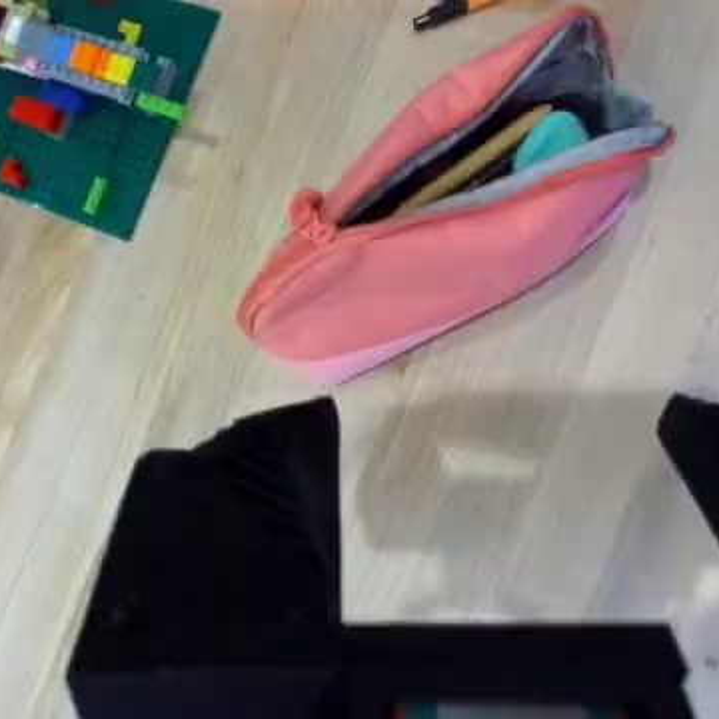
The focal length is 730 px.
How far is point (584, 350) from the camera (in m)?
0.393
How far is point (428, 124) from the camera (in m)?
0.351
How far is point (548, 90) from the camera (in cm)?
37.8
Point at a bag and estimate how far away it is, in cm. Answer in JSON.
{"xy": [384, 272], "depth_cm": 34.4}
